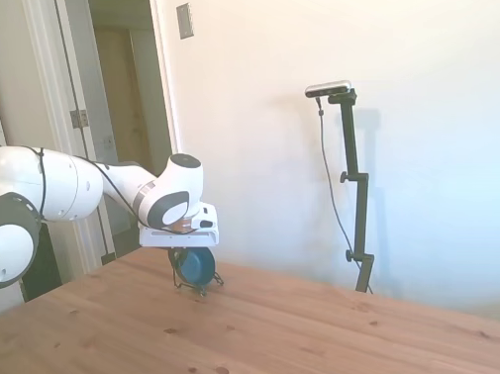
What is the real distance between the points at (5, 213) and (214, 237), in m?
0.580
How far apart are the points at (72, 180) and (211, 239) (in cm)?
46.6
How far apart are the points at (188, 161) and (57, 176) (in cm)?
32.9
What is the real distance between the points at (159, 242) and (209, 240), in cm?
12.3
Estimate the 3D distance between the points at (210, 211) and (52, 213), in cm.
44.4
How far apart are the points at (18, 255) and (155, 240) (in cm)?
51.3
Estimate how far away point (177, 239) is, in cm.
96.5
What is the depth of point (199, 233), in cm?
96.1
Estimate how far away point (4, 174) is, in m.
0.510
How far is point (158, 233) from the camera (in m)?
0.948
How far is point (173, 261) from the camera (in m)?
1.023
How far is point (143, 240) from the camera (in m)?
0.956
